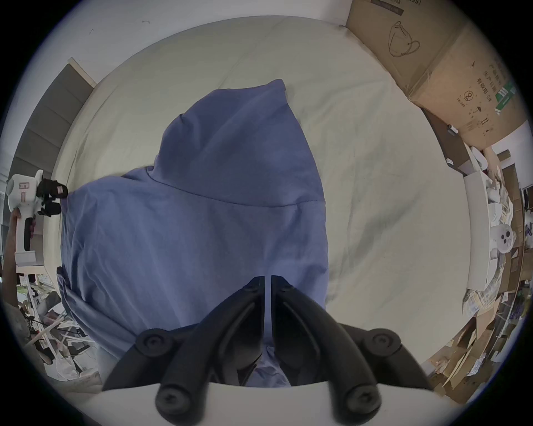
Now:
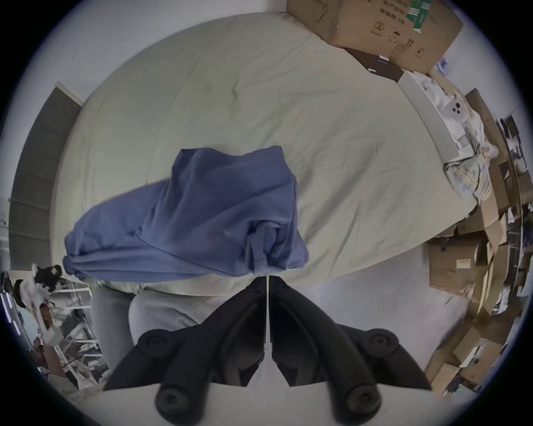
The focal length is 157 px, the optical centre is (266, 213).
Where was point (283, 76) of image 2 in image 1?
[358, 171]
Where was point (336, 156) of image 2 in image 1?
hidden
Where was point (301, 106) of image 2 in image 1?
[369, 256]
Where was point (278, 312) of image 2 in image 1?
on the gripper
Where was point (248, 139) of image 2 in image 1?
hidden
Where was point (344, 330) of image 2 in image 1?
on the gripper
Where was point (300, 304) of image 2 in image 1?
on the gripper
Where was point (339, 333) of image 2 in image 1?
on the gripper
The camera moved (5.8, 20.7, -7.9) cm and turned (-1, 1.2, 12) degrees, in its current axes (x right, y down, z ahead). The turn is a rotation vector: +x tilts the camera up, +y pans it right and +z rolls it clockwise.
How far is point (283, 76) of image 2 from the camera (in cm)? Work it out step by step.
Same point in image 1: (358, 171)
Lens distortion: too large to triangulate
Depth: about 24.4 cm
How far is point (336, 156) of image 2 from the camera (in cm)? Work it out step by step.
Same point in image 1: hidden, so can't triangulate
Depth: about 21.7 cm
